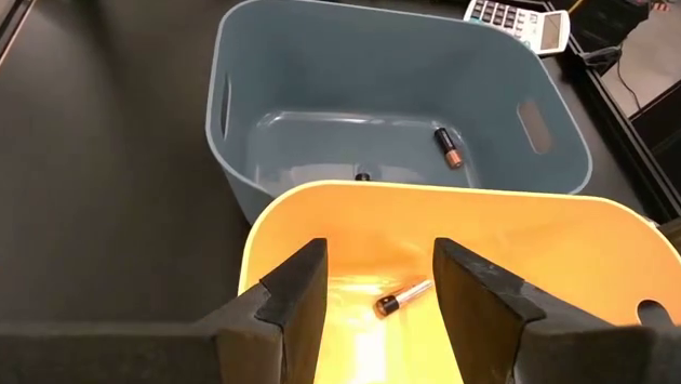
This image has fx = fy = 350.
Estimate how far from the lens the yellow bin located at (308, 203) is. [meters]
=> around 0.210 m
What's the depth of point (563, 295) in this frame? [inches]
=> around 11.3 in
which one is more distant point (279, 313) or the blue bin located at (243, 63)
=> the blue bin located at (243, 63)
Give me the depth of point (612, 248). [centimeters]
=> around 25.0 cm
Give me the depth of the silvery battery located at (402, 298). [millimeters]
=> around 289 mm
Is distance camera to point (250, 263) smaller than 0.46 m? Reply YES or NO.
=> YES
